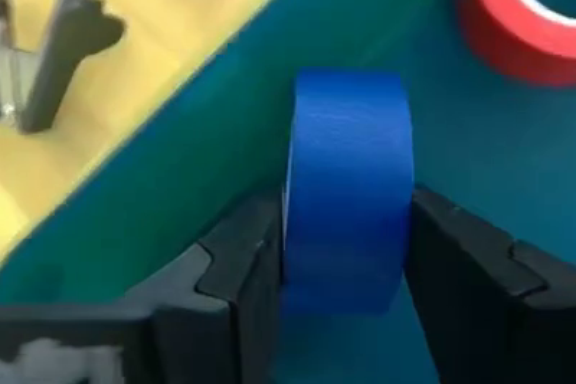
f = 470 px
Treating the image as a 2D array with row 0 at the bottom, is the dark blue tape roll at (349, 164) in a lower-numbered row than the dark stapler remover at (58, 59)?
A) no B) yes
B
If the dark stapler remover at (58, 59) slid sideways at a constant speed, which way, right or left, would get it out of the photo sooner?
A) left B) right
A
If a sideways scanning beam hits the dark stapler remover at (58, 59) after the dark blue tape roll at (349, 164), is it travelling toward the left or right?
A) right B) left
B
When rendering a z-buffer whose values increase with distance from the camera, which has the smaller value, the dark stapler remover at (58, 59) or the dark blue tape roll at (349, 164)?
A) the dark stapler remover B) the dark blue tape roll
B
